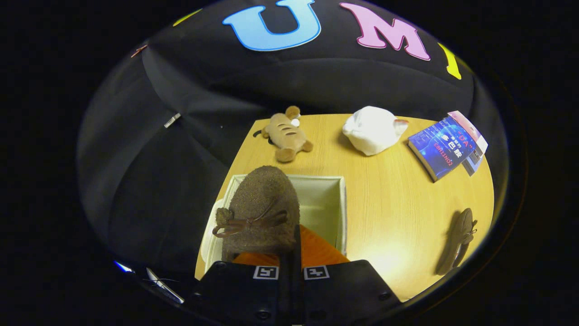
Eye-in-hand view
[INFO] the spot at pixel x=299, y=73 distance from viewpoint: 45.0 cm
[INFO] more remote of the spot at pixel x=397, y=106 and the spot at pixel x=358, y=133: the spot at pixel x=397, y=106
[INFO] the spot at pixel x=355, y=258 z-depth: 24.9 cm
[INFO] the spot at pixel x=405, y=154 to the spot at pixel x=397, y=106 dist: 30.4 cm
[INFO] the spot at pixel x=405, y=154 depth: 36.1 cm
